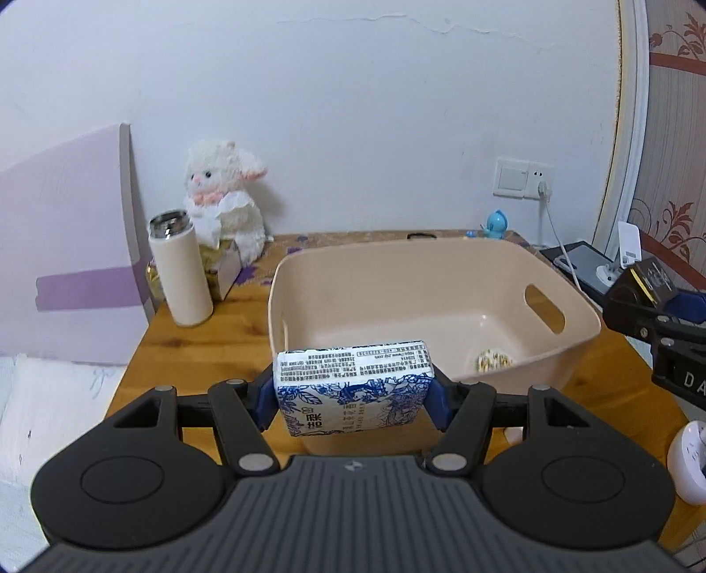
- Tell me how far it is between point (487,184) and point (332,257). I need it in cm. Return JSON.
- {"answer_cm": 48.4}
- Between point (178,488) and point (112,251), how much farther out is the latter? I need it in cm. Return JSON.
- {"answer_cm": 48.9}
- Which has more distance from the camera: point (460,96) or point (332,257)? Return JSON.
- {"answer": "point (460,96)"}
